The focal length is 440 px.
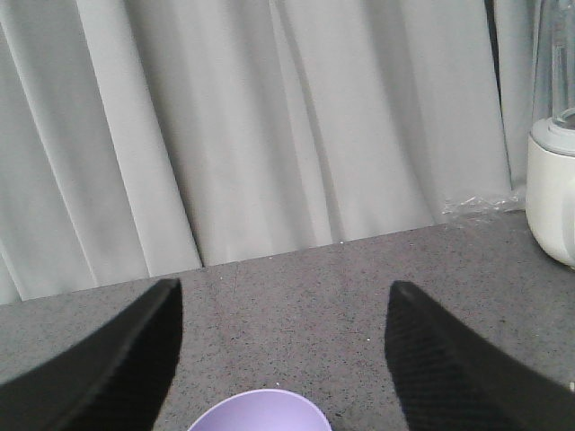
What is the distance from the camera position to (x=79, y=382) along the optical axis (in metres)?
0.07

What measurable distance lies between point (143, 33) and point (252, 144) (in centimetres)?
22.7

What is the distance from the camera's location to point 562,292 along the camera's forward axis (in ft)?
1.81

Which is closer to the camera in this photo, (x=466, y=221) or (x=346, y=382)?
(x=346, y=382)

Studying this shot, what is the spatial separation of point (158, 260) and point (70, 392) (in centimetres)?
74.3

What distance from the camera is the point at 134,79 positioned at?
25.96 inches

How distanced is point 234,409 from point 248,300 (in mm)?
260

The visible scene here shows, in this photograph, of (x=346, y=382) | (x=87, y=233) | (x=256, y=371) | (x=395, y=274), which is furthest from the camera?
(x=87, y=233)

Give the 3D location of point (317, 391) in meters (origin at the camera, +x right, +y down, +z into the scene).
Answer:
(0.034, 0.202, 0.477)

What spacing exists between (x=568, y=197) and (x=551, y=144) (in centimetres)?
7.0

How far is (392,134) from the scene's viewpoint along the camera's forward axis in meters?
0.72

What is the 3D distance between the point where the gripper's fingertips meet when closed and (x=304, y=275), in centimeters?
59.1

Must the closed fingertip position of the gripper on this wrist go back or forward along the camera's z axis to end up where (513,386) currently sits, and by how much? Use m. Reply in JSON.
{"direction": "back", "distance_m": 0.049}

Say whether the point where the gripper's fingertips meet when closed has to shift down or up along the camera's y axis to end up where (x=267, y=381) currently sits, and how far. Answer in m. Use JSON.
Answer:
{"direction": "down", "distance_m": 0.171}

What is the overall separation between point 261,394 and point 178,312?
33.5 centimetres

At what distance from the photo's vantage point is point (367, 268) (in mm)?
689

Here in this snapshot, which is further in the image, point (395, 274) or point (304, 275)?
point (304, 275)

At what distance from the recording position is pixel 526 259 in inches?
24.78

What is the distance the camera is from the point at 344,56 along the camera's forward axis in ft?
2.22

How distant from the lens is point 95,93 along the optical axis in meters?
0.69

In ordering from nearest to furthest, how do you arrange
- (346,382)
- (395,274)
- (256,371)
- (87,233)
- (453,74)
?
(346,382) → (256,371) → (395,274) → (453,74) → (87,233)

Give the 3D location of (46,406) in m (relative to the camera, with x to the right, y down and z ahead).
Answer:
(-0.033, 0.028, 0.063)

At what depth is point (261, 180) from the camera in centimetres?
75.0

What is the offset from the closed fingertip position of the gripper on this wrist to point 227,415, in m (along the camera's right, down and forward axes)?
(-0.053, 0.163, 0.286)

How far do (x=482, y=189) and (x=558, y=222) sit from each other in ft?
0.74

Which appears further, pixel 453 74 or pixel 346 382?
pixel 453 74

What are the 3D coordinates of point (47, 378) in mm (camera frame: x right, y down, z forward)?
(-38, 28, 71)
